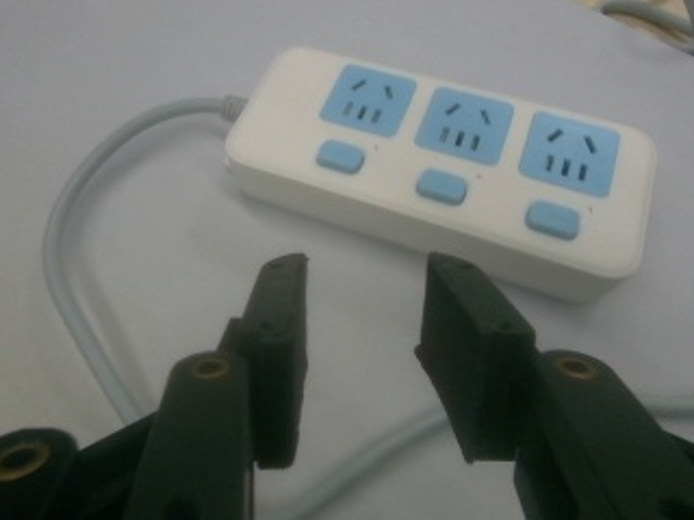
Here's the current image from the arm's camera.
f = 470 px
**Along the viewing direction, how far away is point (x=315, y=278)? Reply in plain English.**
The distance from the camera to point (x=315, y=278) is 20 centimeters.

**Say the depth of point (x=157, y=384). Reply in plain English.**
Relative to the camera, point (x=157, y=384) sits at a depth of 18 centimeters.

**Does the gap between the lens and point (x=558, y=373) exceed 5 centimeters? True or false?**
True.

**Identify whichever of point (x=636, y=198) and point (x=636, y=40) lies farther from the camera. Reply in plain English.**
Of point (x=636, y=198) and point (x=636, y=40), the one farther from the camera is point (x=636, y=40).

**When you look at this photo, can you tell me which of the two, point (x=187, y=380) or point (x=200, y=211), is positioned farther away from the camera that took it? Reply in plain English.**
Of point (x=187, y=380) and point (x=200, y=211), the more remote from the camera is point (x=200, y=211).

